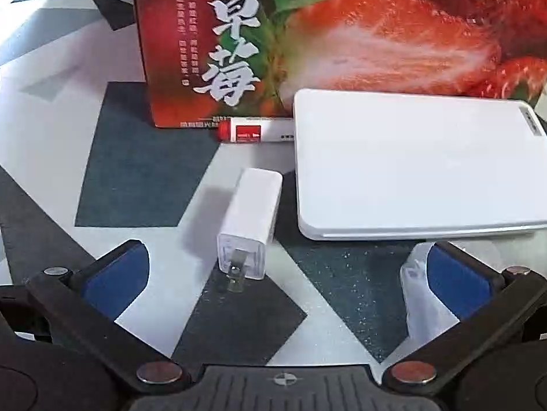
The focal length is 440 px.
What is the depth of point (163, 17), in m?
0.239
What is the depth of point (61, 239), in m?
0.220
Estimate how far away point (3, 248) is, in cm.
20.8
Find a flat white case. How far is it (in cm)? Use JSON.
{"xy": [427, 163], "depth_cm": 23.8}
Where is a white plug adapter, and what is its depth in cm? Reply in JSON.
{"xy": [247, 221], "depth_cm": 20.1}
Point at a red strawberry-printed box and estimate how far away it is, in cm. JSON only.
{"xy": [340, 29], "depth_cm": 25.3}
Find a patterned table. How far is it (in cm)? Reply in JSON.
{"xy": [4, 128], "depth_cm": 28.2}
